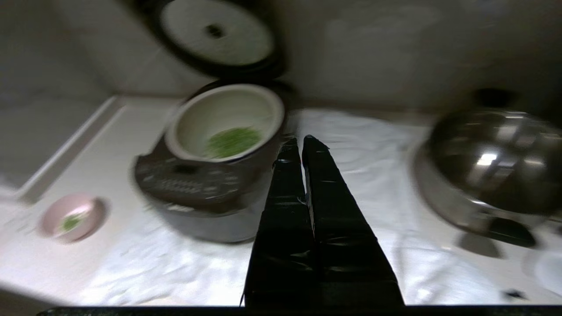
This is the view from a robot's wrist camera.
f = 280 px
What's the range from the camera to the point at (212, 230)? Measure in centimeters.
Estimated at 49 centimeters.
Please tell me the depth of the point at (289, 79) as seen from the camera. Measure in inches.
Roughly 29 inches from the viewpoint.
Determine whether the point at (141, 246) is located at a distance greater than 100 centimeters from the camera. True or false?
false
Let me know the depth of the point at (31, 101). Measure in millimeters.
Looks like 718 millimeters.
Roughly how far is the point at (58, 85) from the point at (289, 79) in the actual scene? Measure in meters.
Best guess: 0.64 meters.
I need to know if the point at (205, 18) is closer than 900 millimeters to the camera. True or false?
true
